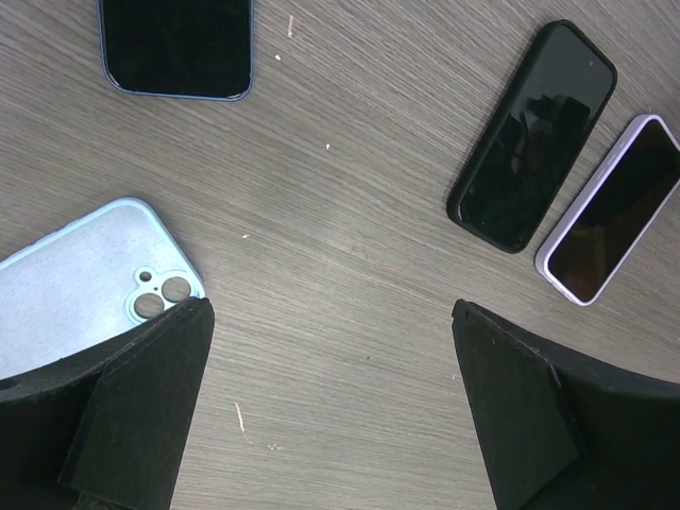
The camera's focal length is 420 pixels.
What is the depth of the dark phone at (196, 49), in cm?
19.7
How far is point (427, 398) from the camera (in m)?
0.333
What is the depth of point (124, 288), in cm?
23.0
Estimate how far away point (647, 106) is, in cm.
32.7
